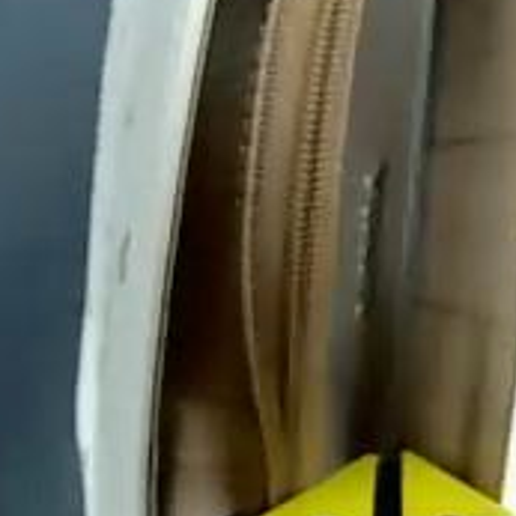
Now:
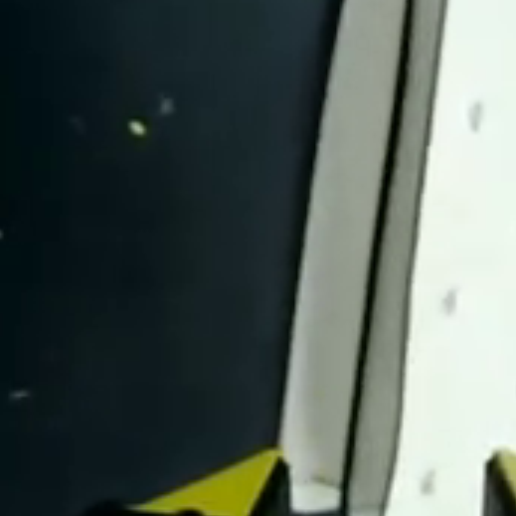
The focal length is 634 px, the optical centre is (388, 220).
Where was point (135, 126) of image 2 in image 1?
out of view
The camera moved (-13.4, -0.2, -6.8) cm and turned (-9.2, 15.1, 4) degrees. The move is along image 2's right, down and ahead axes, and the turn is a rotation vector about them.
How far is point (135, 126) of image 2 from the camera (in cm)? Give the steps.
Match in image 1: out of view, so can't triangulate
Depth by eye: about 15.6 cm
